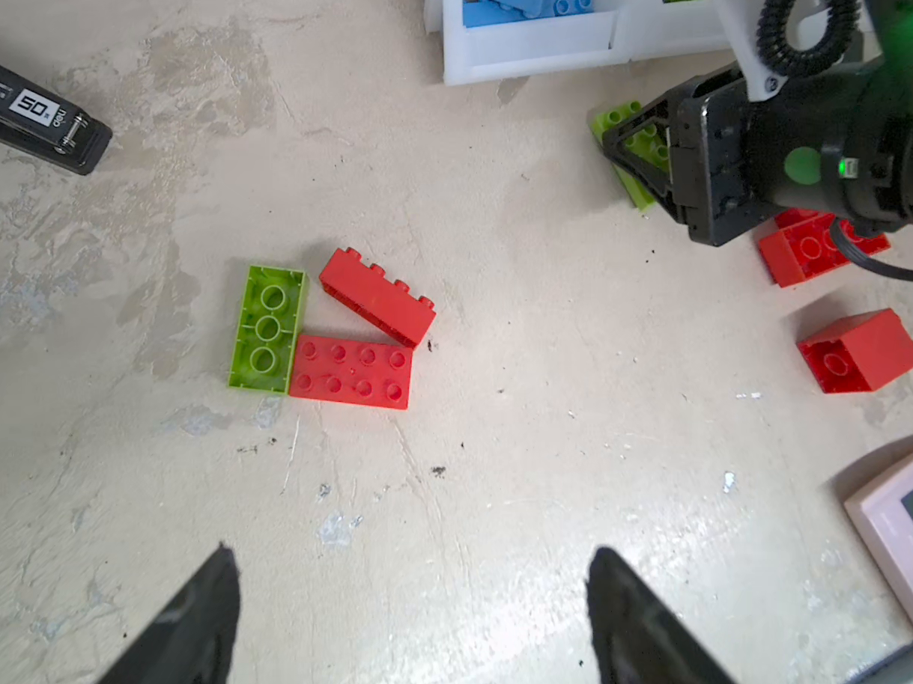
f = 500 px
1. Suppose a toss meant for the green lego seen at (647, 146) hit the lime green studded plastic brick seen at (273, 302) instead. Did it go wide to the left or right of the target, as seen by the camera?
Left.
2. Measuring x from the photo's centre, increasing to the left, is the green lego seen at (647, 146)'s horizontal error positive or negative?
Negative.
